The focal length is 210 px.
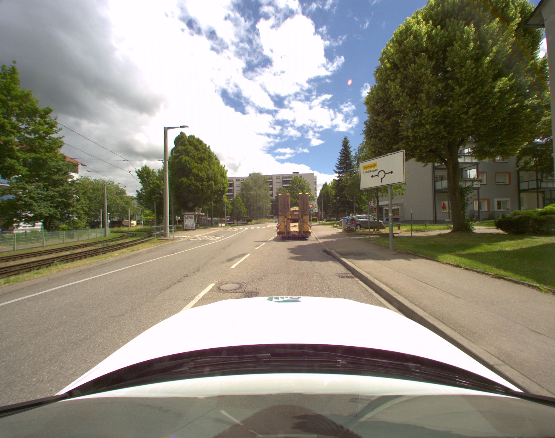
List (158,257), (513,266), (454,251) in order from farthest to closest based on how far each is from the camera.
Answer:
1. (158,257)
2. (454,251)
3. (513,266)

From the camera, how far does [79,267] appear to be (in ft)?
21.3

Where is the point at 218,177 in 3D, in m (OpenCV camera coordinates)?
(-9.38, -5.85, 30.78)

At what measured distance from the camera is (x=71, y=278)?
5580 millimetres

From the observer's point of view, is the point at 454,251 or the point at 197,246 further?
the point at 197,246

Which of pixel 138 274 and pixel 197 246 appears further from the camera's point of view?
pixel 197 246

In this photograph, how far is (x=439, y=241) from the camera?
10.2 meters

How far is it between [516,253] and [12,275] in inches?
613

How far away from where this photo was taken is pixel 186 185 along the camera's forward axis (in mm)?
27202

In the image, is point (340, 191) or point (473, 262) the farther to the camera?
point (340, 191)

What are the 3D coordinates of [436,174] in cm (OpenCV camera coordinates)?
(1906, -526, 2548)

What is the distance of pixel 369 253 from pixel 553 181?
7804mm

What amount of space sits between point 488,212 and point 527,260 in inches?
1069

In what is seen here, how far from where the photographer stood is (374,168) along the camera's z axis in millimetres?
8912

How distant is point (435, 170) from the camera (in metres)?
23.9

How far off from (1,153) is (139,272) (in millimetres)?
19903

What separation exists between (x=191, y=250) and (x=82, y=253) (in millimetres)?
6709

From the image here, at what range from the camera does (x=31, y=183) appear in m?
21.1

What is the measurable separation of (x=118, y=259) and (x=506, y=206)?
129 feet

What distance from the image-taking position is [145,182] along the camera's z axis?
48.6 meters

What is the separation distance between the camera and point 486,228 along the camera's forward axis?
18.0m

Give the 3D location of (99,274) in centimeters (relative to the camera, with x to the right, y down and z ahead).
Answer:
(-525, 163, 600)

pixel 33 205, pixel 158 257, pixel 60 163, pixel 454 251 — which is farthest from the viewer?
pixel 33 205
